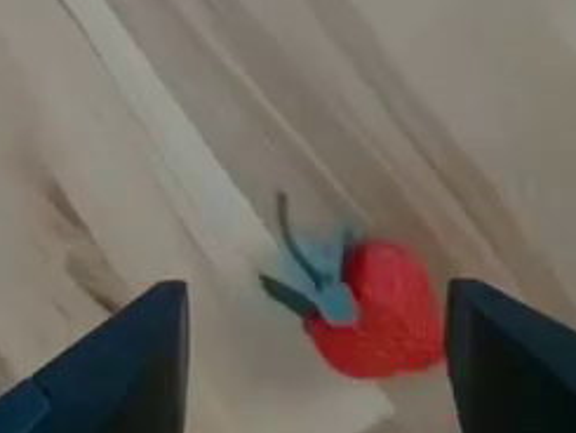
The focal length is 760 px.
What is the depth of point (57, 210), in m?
0.224
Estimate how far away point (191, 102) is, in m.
0.211
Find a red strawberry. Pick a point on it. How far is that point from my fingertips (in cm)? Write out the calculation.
Where the fingertips would meet: pixel (326, 311), depth ≈ 10.9 cm
Red strawberry: pixel (367, 307), depth ≈ 17.5 cm
Forward = object depth − fingertip depth = 17.5 − 10.9 = 6.6 cm
Right of the fingertips ≈ 1.6 cm
Down from the fingertips ≈ 1.0 cm
Straight-line distance = √(forward² + right² + down²) = √(6.6² + 1.6² + 1.0²) = 6.9 cm
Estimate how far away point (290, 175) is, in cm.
20.3
